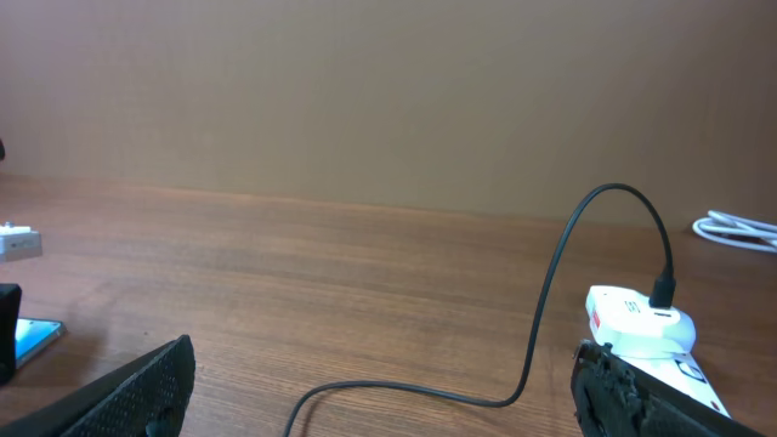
If the phone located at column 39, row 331 and the white adapter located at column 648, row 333 were both pushed rightward across the camera's view, which of the phone or the white adapter would be in the lead?
Options: the white adapter | the phone
Answer:
the white adapter
Which way should a wrist camera swing, left or right, to re-center its view from the white adapter to the phone?
Options: right | left
Answer:
left
